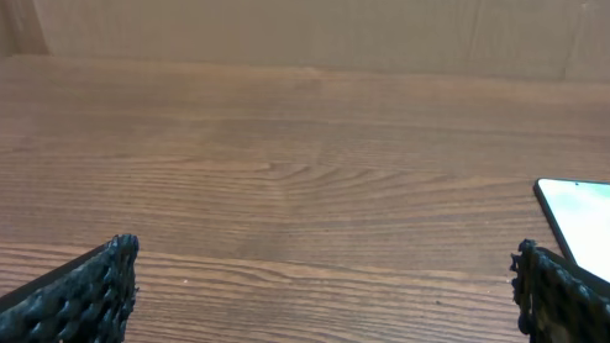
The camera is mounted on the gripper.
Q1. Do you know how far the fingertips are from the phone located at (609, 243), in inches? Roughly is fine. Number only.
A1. 12

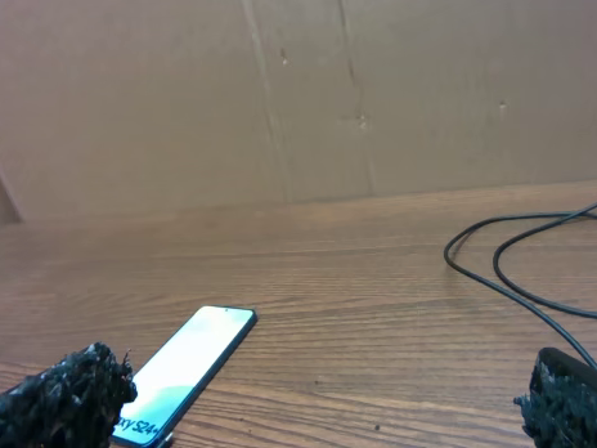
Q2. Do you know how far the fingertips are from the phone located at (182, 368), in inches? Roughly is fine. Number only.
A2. 13

